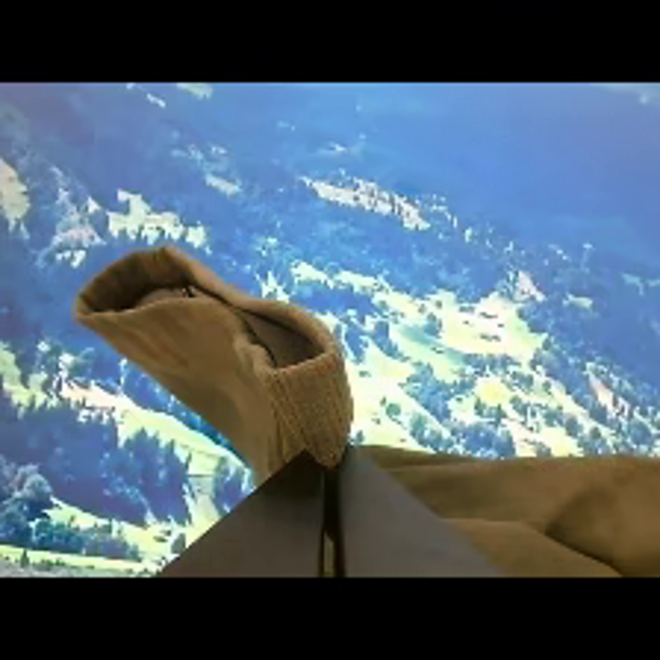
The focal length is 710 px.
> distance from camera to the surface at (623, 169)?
Around 49.9 cm
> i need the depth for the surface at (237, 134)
Around 52.0 cm
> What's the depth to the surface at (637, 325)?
Around 46.2 cm
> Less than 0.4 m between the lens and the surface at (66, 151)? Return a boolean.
False
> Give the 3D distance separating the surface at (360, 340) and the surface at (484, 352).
Around 8.1 cm
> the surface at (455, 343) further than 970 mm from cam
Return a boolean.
False
